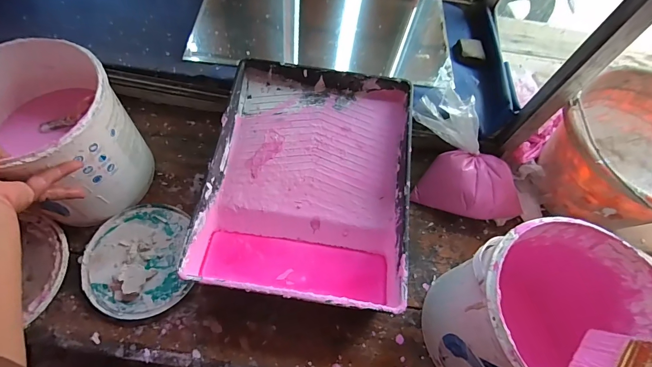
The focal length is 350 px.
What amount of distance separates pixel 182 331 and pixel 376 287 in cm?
26.4

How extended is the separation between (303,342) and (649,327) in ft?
1.211

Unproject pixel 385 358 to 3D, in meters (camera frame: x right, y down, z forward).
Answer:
(0.077, 0.229, 0.454)

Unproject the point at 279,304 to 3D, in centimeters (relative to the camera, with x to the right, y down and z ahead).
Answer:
(-6.4, 16.6, 46.9)

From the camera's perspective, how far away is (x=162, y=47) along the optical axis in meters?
0.612

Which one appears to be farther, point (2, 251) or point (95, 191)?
point (95, 191)

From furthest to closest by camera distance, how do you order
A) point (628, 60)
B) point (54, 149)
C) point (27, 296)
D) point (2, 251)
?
1. point (628, 60)
2. point (27, 296)
3. point (54, 149)
4. point (2, 251)

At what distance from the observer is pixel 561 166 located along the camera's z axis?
50.5 centimetres

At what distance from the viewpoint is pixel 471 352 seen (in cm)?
36.3

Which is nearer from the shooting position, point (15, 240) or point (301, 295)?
point (15, 240)

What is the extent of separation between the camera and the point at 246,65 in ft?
1.785

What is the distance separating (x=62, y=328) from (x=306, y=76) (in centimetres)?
49.0

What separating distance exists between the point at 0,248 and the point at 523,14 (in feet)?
5.915

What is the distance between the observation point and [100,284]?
0.449 m

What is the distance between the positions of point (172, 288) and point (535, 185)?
0.569 meters

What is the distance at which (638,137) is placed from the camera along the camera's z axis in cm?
56.9

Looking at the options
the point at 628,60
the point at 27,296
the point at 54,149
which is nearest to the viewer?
the point at 54,149

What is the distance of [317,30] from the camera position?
3.213 feet

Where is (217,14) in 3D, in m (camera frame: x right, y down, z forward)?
(-0.206, -0.319, 0.651)

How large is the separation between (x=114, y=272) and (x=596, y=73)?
657 mm

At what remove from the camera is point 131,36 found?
62.0 cm

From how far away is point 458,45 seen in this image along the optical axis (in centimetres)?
68.4

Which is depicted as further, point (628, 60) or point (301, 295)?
point (628, 60)
